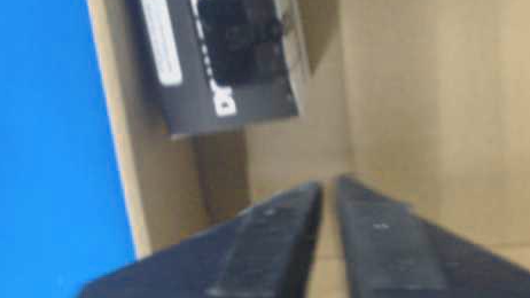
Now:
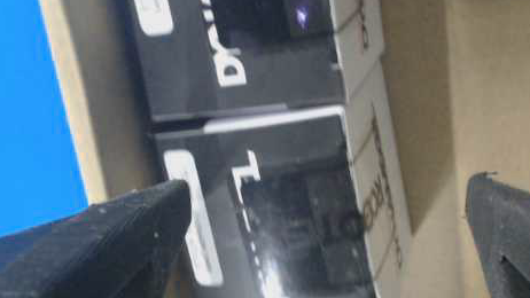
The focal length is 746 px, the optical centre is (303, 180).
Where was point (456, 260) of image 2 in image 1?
[341, 92]
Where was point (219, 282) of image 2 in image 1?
[178, 81]
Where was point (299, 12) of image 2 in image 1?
out of view
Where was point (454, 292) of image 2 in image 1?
[340, 118]
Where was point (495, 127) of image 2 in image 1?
out of view
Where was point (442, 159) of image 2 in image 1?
[330, 13]
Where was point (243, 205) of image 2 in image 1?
[198, 17]
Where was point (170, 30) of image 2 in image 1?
out of view
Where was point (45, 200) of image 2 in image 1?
[12, 60]
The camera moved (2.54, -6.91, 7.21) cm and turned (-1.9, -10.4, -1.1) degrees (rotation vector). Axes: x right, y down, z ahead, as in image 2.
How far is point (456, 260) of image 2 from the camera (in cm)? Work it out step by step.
Match in image 1: (341, 92)
Lens distortion: small
Without the rotation = (341, 92) rotated by (1.9, 10.4, 1.1) degrees = (482, 66)
Disparity in y = 66 - 260 = -194 px
Pixels from centre = 66 - 180 = -114 px
Depth = (focal length × move down - pixels from centre × move ahead) / disparity = (746 × (-6.91) - (-114) × 7.21) / (-194) = (-5154.86 - (-821.94)) / (-194) = -4332.92 / (-194) = 22.3 cm
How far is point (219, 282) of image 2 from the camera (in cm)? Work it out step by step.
Match in image 1: (178, 81)
Lens distortion: small
Without the rotation = (178, 81) rotated by (1.9, 10.4, 1.1) degrees = (316, 56)
Disparity in y = 56 - 282 = -226 px
Pixels from centre = 56 - 180 = -124 px
Depth = (focal length × move down - pixels from centre × move ahead) / disparity = (746 × (-6.91) - (-124) × 7.21) / (-226) = (-5154.86 - (-894.04)) / (-226) = -4260.82 / (-226) = 18.9 cm
